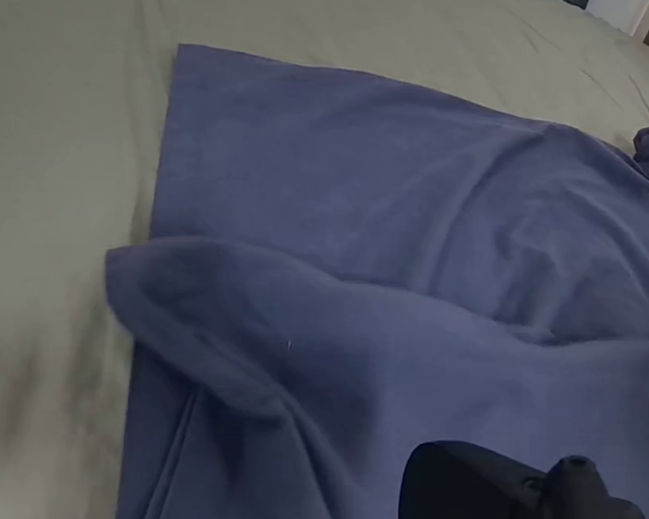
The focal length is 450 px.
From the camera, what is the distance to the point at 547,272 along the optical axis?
264 mm

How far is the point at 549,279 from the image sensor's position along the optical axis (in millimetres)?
261

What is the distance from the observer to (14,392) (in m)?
0.14

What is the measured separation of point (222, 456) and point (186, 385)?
0.03 m

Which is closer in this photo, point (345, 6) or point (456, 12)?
point (345, 6)

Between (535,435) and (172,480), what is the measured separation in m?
0.17

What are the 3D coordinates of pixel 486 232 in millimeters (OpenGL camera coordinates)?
(99, 15, -269)

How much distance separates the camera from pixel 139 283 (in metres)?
0.17

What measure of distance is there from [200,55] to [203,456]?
0.833 feet

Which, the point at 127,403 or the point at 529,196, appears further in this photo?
the point at 529,196

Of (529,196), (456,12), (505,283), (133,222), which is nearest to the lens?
(133,222)

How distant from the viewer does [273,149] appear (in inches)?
9.93

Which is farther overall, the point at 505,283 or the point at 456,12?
the point at 456,12

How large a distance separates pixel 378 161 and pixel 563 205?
15.3 cm

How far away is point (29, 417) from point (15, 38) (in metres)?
0.28

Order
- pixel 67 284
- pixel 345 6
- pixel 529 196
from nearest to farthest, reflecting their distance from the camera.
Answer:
pixel 67 284 < pixel 529 196 < pixel 345 6

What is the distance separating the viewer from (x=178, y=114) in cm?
24.4

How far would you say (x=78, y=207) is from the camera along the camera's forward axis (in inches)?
7.56

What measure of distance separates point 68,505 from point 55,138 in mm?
190

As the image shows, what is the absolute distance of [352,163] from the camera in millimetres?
267

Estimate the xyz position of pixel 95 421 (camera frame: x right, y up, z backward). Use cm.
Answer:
(-8.2, -6.4, -14.7)

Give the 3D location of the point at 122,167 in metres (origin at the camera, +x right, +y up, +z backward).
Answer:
(-0.103, 0.048, -0.213)

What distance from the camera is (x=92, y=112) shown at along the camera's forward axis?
227 mm
